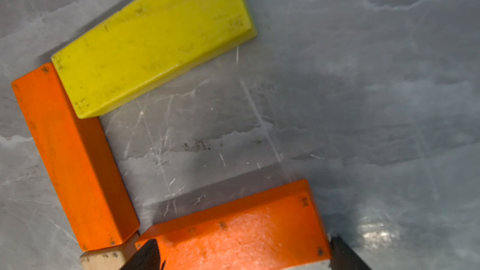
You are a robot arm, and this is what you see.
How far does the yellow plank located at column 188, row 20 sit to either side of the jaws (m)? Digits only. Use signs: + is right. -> -0.022
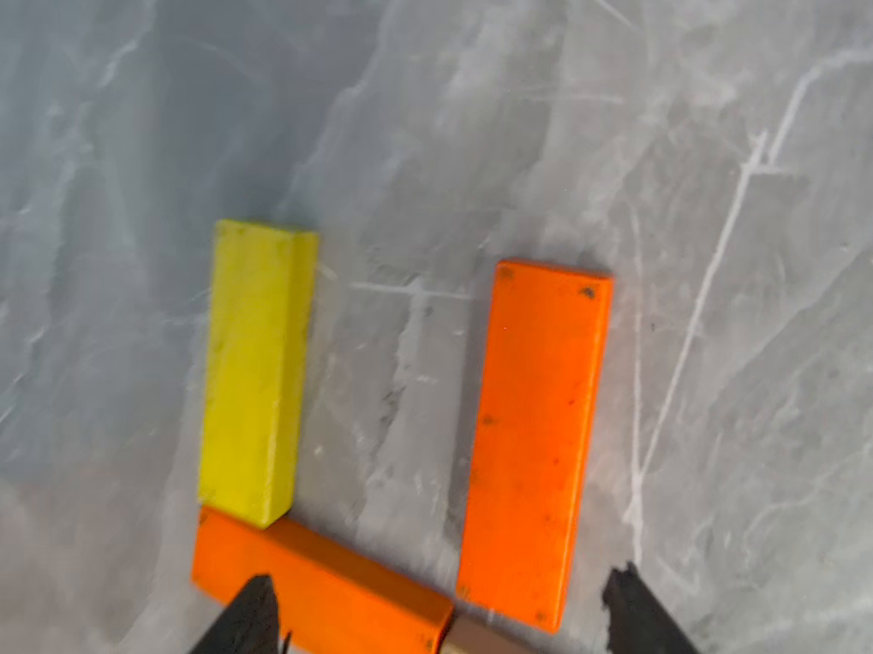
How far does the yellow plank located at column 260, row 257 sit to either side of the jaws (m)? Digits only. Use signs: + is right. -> -0.059
